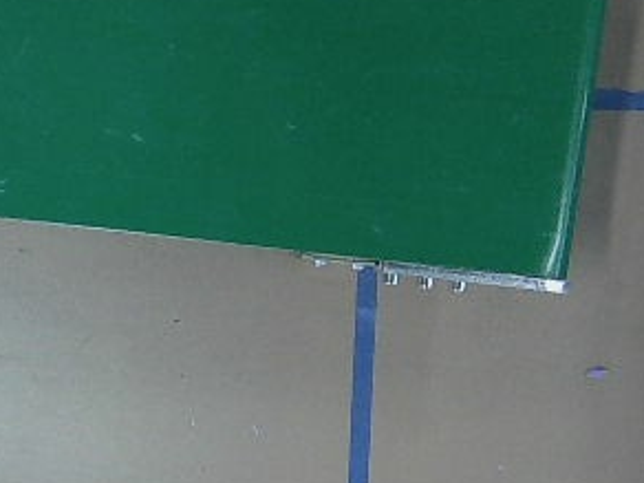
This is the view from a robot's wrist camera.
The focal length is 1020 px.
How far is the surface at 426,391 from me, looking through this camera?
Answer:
around 20.0 inches
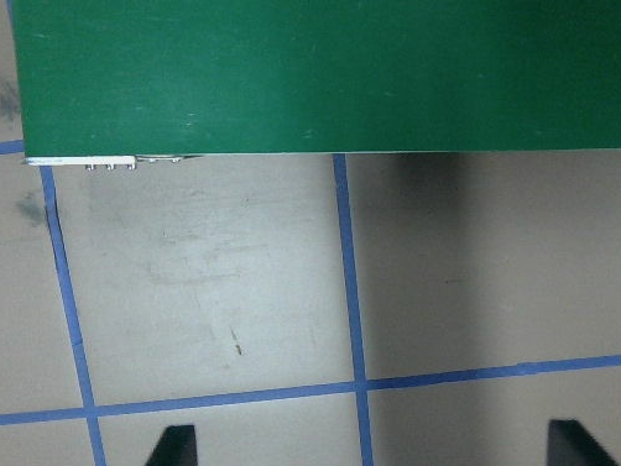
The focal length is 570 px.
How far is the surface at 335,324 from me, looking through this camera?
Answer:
around 19.5 inches
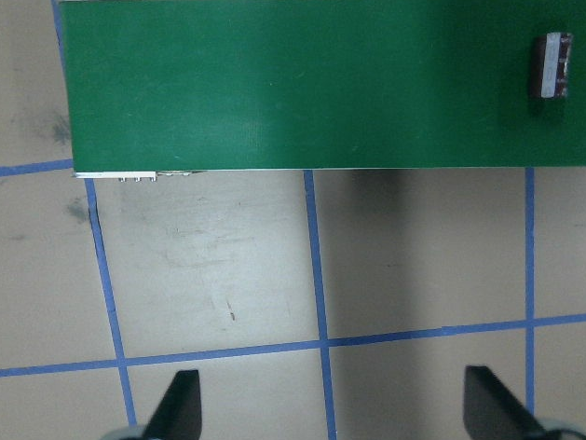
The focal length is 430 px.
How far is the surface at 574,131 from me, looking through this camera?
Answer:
around 15.6 inches
